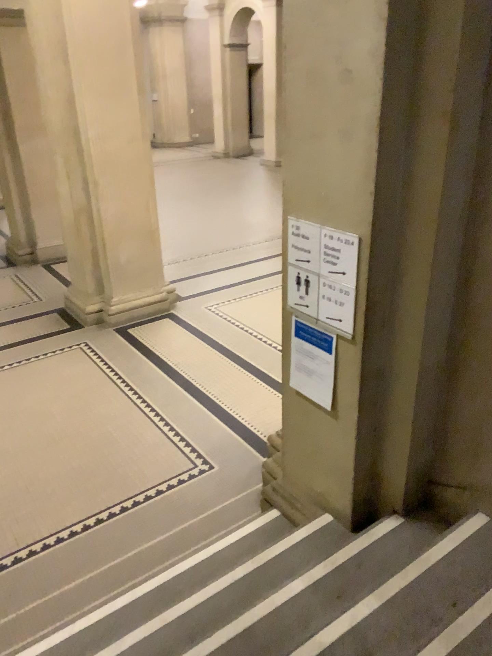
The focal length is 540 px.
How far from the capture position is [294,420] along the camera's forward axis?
111 inches

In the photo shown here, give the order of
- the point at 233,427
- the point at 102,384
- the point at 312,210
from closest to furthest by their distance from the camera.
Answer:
1. the point at 312,210
2. the point at 233,427
3. the point at 102,384

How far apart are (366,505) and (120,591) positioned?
1.29m

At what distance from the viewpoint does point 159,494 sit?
3.44 meters

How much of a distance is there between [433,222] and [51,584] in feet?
8.44

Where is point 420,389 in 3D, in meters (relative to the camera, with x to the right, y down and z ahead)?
(0.76, 0.30, 2.33)

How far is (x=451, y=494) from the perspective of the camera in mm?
2488

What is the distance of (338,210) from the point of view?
217 centimetres

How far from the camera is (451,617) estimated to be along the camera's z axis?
1.85m

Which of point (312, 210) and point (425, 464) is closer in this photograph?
point (312, 210)

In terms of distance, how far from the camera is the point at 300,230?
7.86 feet

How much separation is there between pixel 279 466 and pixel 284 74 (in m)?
2.03

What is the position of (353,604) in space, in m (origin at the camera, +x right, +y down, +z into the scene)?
(0.41, 1.07, 2.03)

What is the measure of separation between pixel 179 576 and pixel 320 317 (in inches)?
57.6

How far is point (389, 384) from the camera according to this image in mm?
2365

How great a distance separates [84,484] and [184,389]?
49.1 inches

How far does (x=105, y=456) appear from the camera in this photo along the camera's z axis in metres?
3.79

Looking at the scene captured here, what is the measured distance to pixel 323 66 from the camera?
2027 mm

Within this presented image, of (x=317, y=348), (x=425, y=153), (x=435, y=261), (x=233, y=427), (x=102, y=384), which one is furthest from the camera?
(x=102, y=384)

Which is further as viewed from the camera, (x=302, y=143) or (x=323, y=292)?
(x=323, y=292)

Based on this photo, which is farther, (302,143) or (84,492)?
(84,492)

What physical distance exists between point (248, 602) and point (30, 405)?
2822mm

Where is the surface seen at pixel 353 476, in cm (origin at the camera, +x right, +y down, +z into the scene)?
(52, 75, 261)
